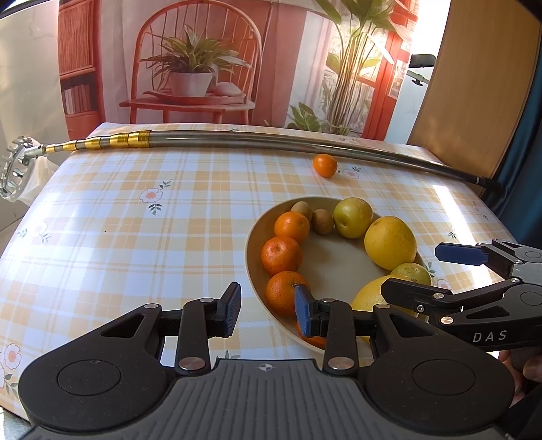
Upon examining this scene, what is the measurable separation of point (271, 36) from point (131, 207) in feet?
2.17

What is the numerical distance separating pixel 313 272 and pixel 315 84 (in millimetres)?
708

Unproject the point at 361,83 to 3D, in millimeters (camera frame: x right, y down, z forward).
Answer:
(322, -487, 706)

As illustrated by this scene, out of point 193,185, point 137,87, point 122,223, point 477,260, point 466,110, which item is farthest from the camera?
point 137,87

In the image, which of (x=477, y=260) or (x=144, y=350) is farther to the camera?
(x=477, y=260)

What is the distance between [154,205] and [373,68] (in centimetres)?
80.0

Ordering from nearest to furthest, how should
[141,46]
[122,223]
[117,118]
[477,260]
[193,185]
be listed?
[477,260] < [122,223] < [193,185] < [141,46] < [117,118]

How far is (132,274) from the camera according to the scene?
0.22m

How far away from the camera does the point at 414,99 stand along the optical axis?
88.5cm

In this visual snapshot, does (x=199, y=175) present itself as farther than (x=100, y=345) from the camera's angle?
Yes

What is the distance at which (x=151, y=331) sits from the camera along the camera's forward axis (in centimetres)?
7.5

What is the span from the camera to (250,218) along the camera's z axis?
29.9 cm

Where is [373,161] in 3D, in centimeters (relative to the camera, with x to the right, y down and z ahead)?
(21.7, -13.7, 46.6)

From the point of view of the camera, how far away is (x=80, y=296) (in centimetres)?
18.6

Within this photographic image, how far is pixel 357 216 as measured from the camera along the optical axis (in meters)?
0.26

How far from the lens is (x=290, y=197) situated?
34.0 centimetres

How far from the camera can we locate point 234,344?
18.7 cm

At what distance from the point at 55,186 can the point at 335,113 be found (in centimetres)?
82.4

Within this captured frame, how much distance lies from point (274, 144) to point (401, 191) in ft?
0.79

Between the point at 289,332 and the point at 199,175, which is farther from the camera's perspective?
the point at 199,175

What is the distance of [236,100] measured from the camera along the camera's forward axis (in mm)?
747

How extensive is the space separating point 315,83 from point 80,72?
0.82 meters

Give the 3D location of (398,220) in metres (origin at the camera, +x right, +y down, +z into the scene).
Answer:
(0.139, -0.009, 0.240)
